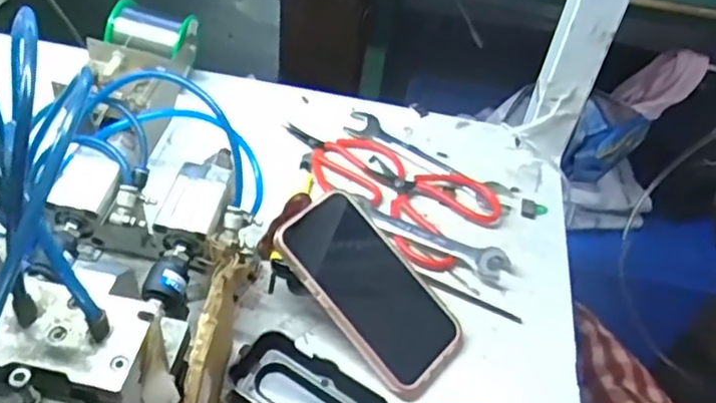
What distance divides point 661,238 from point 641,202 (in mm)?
78

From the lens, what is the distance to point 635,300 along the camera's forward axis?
104.1 cm

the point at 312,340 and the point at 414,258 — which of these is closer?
the point at 312,340

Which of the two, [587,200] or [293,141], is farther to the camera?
[587,200]

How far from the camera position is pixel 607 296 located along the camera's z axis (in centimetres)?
104.3

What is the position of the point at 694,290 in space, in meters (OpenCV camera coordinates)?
(0.513, 0.134, 1.026)

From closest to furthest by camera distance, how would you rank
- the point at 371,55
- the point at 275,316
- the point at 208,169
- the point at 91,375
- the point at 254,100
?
the point at 91,375 < the point at 208,169 < the point at 275,316 < the point at 254,100 < the point at 371,55

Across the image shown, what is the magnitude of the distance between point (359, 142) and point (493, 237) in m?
0.159

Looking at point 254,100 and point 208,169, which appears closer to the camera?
point 208,169

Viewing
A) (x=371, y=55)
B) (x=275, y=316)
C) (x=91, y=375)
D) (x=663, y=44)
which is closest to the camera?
(x=91, y=375)

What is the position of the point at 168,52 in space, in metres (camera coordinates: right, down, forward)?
(-0.184, -0.145, 0.632)

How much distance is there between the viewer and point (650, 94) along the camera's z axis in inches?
35.99

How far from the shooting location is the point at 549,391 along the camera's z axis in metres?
0.499

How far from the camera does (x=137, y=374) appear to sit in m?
0.292

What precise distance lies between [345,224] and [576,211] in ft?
2.118

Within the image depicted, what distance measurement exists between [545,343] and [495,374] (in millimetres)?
50

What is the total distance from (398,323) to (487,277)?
0.321 feet

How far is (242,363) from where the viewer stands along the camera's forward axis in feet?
1.532

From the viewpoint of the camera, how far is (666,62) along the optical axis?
0.862 meters

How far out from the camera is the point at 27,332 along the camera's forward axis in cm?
28.1

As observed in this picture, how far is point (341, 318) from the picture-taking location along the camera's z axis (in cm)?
48.2

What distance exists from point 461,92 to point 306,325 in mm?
878

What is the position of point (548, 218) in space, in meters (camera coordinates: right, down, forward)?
(0.175, 0.015, 0.613)
